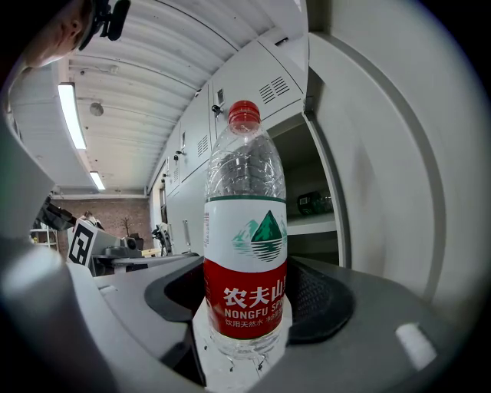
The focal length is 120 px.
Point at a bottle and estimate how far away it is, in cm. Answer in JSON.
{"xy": [246, 193], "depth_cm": 7.2}
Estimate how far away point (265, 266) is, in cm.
6.7
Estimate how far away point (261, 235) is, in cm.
6.9
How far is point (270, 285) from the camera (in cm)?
6.6
